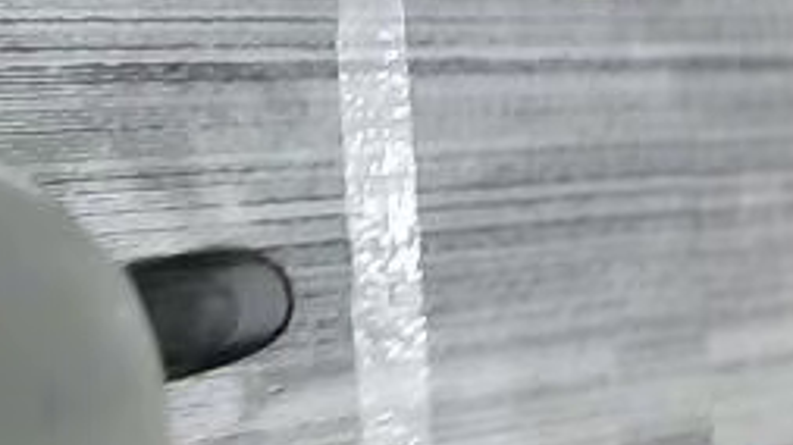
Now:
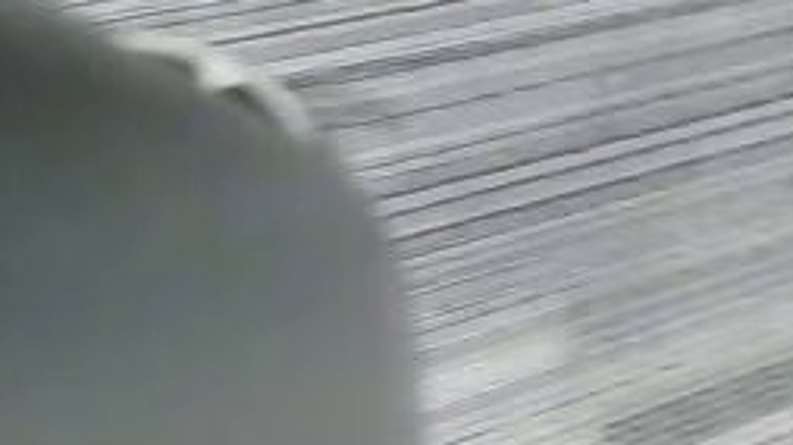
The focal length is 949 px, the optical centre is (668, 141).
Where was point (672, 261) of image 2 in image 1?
out of view
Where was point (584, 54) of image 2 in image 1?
out of view
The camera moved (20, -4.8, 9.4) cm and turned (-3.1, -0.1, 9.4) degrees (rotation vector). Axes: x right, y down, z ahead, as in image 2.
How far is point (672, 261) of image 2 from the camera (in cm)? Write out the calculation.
In image 1: out of view, so can't triangulate
Depth by eye: about 60.8 cm
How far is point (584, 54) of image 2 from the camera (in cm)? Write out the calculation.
In image 1: out of view, so can't triangulate
Depth by eye: about 59.7 cm
